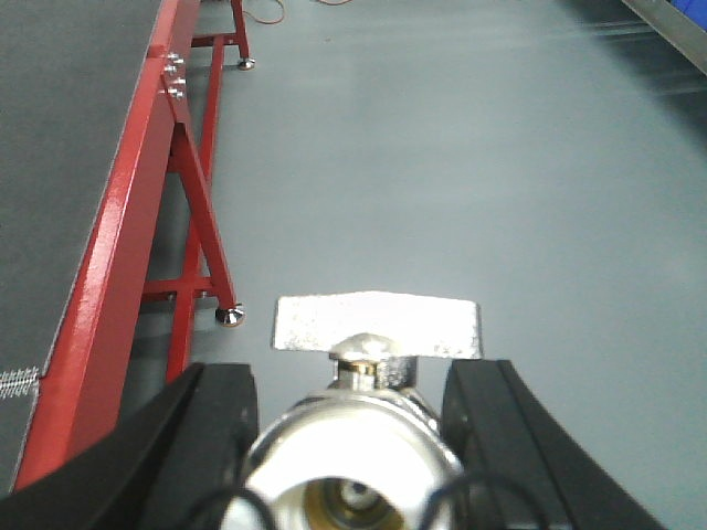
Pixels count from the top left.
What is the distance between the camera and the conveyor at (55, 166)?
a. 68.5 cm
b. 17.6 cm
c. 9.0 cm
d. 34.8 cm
a
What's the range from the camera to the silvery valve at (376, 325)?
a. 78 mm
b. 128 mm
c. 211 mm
c
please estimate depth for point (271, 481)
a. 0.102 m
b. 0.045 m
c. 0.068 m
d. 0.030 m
a
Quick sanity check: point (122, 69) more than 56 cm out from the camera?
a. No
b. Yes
b
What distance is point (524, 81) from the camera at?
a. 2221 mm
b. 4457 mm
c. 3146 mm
a
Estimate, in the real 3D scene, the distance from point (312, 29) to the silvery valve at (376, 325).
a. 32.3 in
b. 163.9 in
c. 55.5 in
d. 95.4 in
d
